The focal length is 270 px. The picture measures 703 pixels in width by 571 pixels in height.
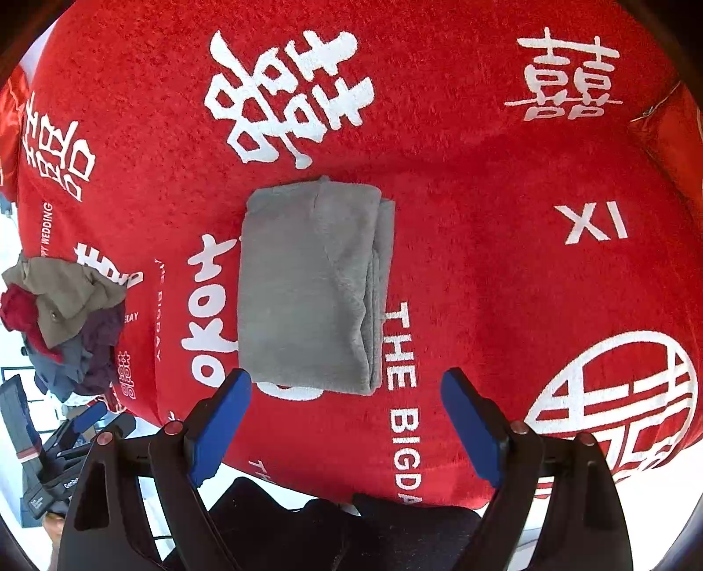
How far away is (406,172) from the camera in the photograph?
337 millimetres

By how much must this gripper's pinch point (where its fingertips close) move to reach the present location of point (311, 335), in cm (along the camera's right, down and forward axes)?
(-4.0, 0.7, 18.1)

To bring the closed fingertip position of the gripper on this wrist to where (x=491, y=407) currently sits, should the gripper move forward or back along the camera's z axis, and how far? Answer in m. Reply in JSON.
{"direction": "back", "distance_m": 0.049}

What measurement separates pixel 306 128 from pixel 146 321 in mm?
740

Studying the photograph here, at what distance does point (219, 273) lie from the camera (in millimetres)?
476

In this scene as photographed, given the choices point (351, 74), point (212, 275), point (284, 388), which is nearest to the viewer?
point (351, 74)

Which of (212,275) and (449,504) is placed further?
(212,275)

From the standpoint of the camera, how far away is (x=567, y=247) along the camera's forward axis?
22.8 centimetres

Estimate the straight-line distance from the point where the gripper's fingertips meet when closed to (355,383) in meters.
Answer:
0.157

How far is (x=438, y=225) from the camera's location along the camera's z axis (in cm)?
32.3

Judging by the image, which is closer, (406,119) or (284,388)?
(406,119)

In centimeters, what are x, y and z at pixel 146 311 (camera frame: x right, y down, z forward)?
(-61.0, 4.1, 66.8)

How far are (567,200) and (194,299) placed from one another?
2.177 feet

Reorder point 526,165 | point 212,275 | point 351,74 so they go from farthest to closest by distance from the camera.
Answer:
point 212,275 → point 526,165 → point 351,74

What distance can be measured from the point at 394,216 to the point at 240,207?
262mm

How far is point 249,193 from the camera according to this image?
378mm

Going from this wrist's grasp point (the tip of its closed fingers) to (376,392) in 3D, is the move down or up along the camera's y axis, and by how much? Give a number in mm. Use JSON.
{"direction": "down", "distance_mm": 77}

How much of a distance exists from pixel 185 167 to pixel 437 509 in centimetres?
58.9

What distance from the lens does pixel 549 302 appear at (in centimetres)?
23.6

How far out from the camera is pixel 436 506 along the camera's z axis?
10.68 inches

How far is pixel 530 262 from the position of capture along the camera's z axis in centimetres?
25.5

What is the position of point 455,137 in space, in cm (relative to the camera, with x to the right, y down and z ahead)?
(13.3, -19.4, 26.5)

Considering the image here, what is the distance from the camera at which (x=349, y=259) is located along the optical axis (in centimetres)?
29.3

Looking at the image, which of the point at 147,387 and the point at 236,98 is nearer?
the point at 236,98

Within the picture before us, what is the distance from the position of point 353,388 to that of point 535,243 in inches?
10.51

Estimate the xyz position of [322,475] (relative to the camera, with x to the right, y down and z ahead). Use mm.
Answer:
(-34, 264, 339)

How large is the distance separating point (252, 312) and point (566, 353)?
1.268 ft
